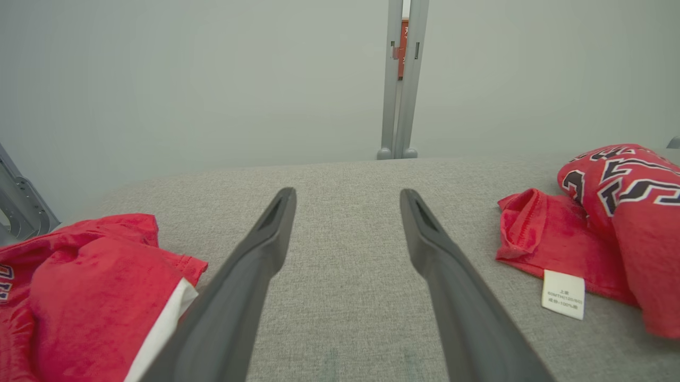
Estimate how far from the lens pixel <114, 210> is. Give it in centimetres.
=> about 31.4 cm
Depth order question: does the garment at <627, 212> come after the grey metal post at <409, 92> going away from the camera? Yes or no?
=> no
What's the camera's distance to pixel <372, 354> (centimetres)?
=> about 16.0 cm
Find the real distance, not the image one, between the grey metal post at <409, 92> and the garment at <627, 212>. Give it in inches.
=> about 20.5 in
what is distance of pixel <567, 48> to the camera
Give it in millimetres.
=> about 590 mm
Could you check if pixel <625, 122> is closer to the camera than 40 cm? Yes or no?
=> no
